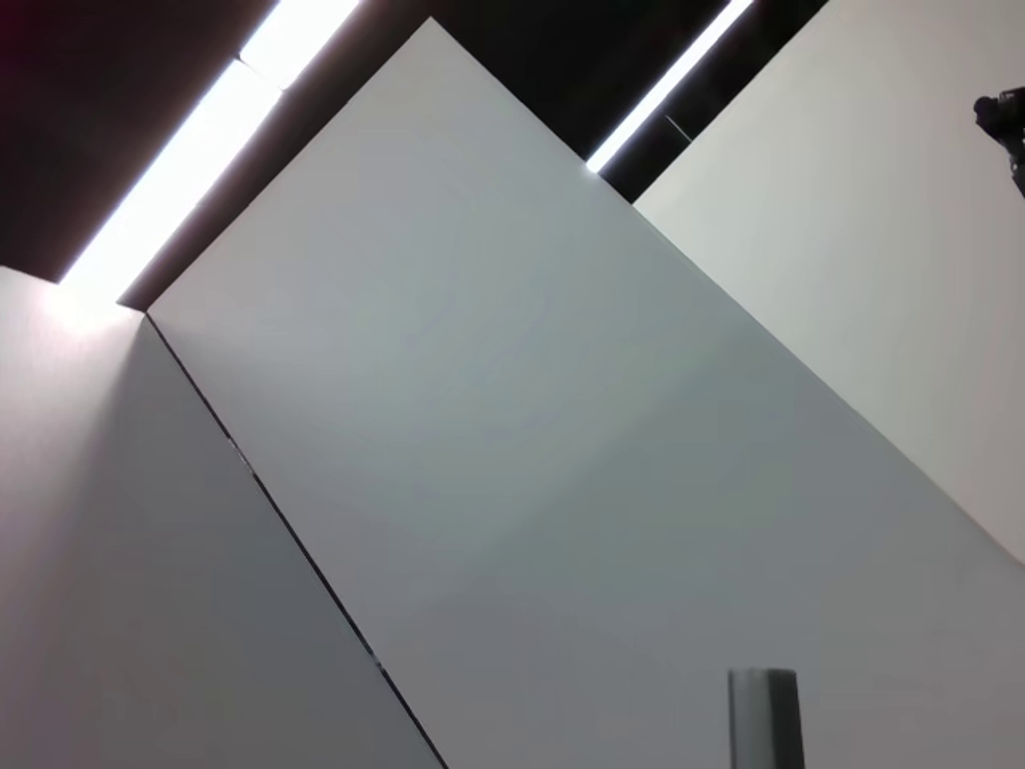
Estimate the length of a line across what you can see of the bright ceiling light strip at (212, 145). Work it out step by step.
Actual size ≈ 21.1 cm
Opposite edges: (184, 123), (232, 161)
Apparent size = √((232 - 184)² + (161 - 123)²) = 61 px
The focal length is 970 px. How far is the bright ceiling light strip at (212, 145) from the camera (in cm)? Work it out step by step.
Depth = focal length · actual size / apparent size = 970 · 21.1 / 61 = 335.5 cm
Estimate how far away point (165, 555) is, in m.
0.69
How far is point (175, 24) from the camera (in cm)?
292.2
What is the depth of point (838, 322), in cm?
280.1
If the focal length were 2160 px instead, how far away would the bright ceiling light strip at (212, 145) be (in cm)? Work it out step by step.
Depth = focal length · actual size / apparent size = 2160 · 21.1 / 61 = 747.1 cm
